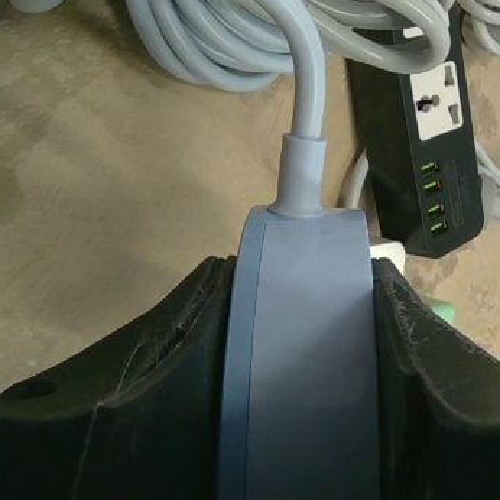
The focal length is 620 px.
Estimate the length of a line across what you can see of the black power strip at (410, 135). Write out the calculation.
Actual span ≈ 5.9 cm
Edge pixels: (360, 141), (472, 128)
Span in pixels = √((472 − 360)² + (141 − 128)²) = 113 px
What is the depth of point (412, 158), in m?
0.297
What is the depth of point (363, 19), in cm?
19.9
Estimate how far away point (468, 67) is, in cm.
41.7
